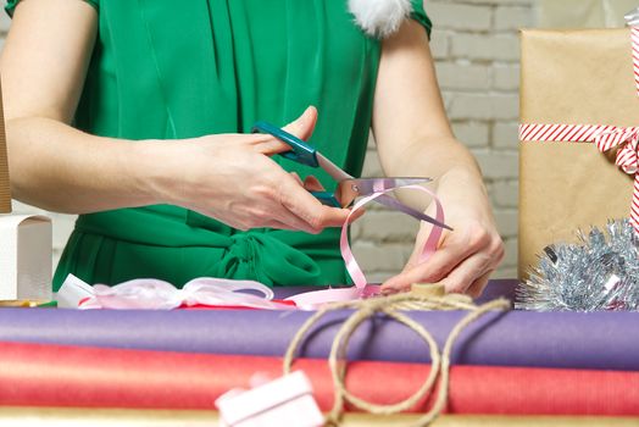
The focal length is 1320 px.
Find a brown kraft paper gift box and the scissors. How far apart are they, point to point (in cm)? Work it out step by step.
Brown kraft paper gift box: at (568, 165), depth ≈ 118.5 cm
Scissors: at (343, 177), depth ≈ 107.8 cm
Gap across the image ≈ 20.4 cm
Depth gap = 118.5 - 107.8 = 10.7 cm
Straight-line distance = √(gap across the image² + depth gap²) = √(20.4² + 10.7²) = 23.0 cm
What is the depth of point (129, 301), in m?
0.901
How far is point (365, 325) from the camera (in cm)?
78.8
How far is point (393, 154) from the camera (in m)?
1.374
